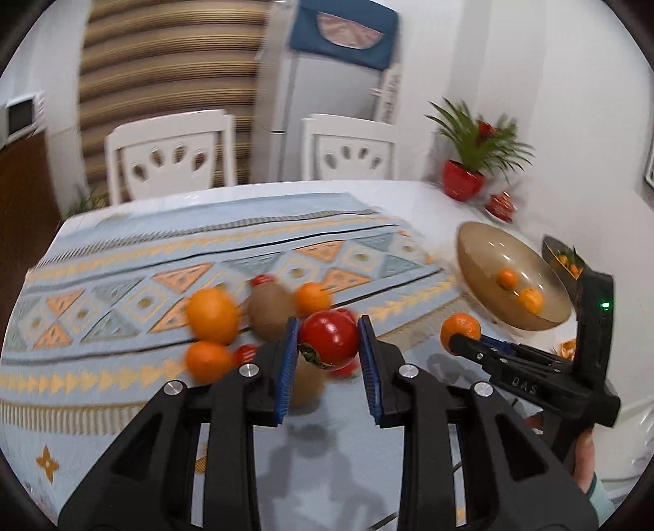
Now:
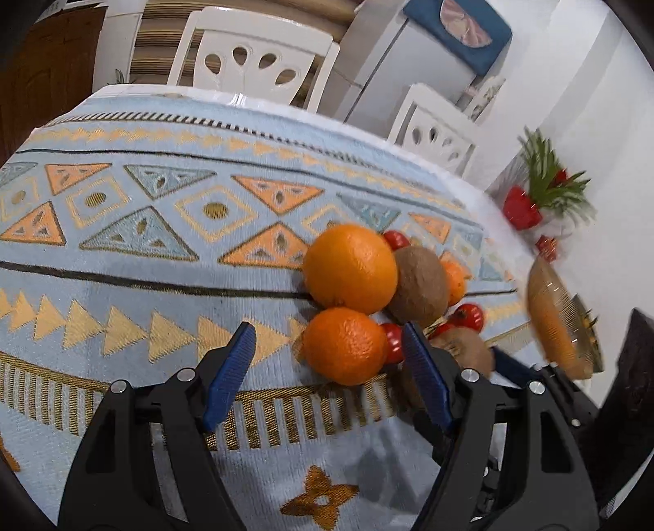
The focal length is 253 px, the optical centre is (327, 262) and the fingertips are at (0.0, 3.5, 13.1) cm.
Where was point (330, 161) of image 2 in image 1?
[223, 234]
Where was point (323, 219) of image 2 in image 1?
[212, 284]
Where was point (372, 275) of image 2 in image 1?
[213, 319]
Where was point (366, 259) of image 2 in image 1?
[206, 310]
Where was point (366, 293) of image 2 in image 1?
[212, 330]
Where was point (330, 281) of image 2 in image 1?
[194, 328]
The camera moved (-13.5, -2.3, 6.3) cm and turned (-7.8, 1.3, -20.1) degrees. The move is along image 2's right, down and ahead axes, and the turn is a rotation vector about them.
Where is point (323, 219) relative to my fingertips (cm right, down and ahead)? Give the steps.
In image 1: (212, 284)
Lens distortion: too large to triangulate
Depth by eye: about 21.3 cm
Right of the camera = (x - centre x) * depth / focal length = (323 - 327) * 21.3 / 253 = -0.3 cm
Down from the camera = (y - centre y) * depth / focal length = (219 - 262) * 21.3 / 253 = -3.6 cm
Offset = (right, down, depth) - fingertips = (-0.3, -3.6, 21.3) - (0.0, 3.5, 13.1) = (-0.3, -7.1, 8.2) cm
Between the fingers? no
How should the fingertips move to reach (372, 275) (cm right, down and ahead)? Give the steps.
In image 1: (213, 319)
Lens distortion: too large to triangulate
Depth by eye: about 13.5 cm
Right of the camera = (x - centre x) * depth / focal length = (372 - 327) * 13.5 / 253 = 2.4 cm
Down from the camera = (y - centre y) * depth / focal length = (275 - 262) * 13.5 / 253 = 0.7 cm
Offset = (right, down, depth) - fingertips = (2.4, 0.7, 13.5) - (0.0, 3.5, 13.1) = (2.4, -2.8, 0.4) cm
Between the fingers? no
